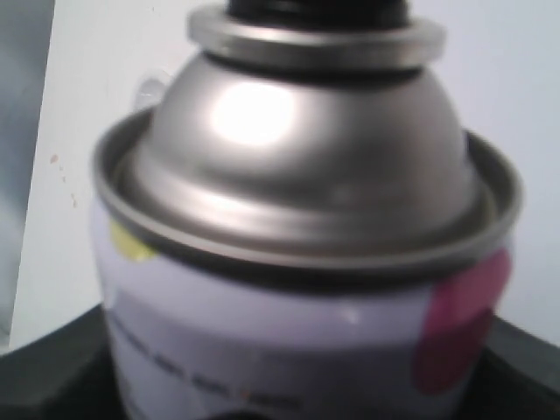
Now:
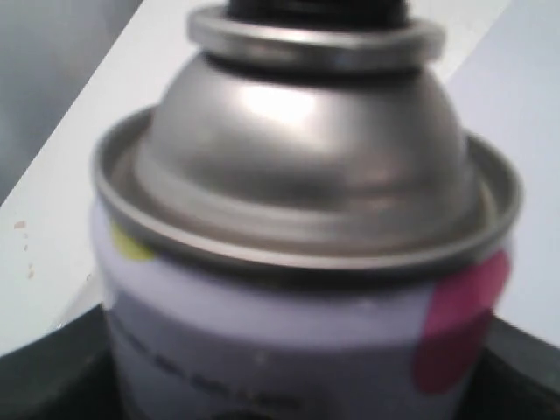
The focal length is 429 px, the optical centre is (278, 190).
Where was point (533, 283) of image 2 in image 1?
out of view
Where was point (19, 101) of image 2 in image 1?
[19, 34]
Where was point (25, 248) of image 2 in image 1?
[67, 179]
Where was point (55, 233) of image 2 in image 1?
[83, 158]
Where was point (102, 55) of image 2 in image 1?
out of view
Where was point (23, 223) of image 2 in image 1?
[55, 157]
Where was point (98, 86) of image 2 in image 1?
out of view
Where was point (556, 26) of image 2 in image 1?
out of view
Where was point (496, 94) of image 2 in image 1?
out of view
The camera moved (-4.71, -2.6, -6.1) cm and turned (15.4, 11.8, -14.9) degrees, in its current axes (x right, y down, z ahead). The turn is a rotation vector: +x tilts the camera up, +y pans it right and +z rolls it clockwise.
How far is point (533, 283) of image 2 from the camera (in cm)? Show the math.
Same point in image 1: out of view, so can't triangulate
Depth ≈ 20.9 cm
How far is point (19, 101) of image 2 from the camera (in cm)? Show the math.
Same point in image 1: (19, 34)
Lens distortion: small
With the camera's turn undone = (19, 34) rotated by (-15.4, -11.8, 14.9) degrees = (-49, 66)
Parallax in x = -49 - 19 = -68 px
Pixels from centre = -49 - 278 = -327 px
Depth = (focal length · move right - pixels from centre · move ahead) / parallax = (429 · (-4.71) - (-327) · (-6.1)) / (-68) = (-2020.59 - 1994.7) / (-68) = -4015.29 / (-68) = 59.0 cm
